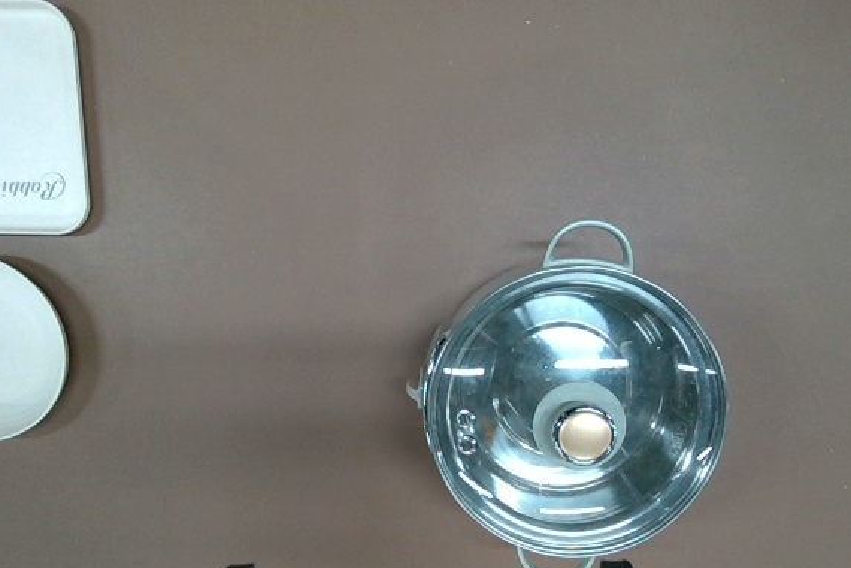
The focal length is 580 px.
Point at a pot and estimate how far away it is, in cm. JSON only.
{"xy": [569, 392], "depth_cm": 44.9}
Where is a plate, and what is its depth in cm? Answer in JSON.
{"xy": [27, 352], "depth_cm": 61.2}
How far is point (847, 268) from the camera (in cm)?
56.7
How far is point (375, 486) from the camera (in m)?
0.622
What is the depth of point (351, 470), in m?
0.620
